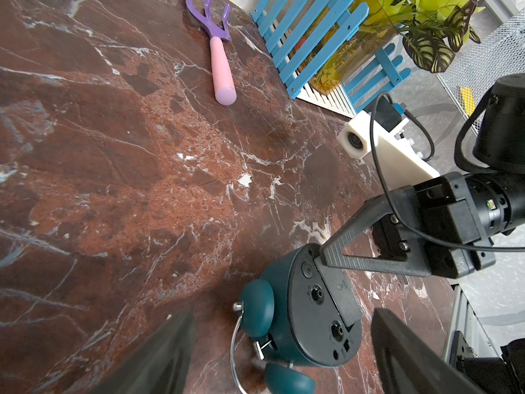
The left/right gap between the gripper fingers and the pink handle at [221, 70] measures 7.5 centimeters left.
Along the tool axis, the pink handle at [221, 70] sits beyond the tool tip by 24.8 centimeters.
